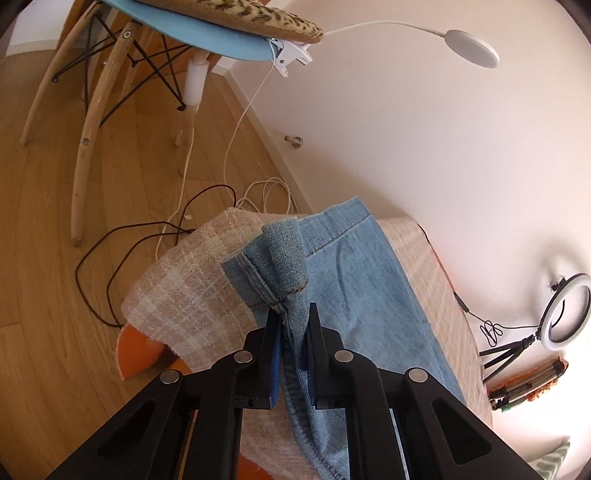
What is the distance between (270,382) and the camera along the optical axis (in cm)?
6.6

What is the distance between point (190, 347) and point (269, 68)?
119.3 cm

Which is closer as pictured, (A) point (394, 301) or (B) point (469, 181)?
(A) point (394, 301)

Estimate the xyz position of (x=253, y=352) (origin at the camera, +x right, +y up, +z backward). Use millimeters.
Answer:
(-15, -41, -80)

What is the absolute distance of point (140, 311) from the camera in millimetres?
158

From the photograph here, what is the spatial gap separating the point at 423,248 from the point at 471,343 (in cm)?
30.4

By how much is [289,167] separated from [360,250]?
0.770m

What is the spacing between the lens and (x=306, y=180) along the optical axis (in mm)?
885

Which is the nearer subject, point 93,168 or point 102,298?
point 102,298

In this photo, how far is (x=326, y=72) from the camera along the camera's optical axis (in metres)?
0.764

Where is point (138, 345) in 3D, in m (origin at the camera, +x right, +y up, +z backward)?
(-0.229, -0.153, -0.273)

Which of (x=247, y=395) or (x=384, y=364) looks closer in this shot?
(x=247, y=395)

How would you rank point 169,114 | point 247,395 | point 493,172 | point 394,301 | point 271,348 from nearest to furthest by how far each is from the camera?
point 247,395 → point 271,348 → point 394,301 → point 493,172 → point 169,114

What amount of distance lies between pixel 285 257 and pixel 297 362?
45 mm

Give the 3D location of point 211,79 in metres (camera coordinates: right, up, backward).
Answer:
(-0.439, 0.850, -1.007)

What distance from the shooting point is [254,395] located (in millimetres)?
60

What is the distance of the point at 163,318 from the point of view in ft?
0.517

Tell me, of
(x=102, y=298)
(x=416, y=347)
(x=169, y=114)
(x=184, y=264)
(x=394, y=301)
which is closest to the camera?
(x=184, y=264)

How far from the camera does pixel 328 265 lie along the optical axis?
0.183 m

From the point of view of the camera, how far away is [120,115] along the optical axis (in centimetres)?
51.8

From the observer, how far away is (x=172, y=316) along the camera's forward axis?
0.155 meters

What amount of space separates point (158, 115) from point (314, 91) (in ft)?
1.904

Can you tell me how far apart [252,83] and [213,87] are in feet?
0.643
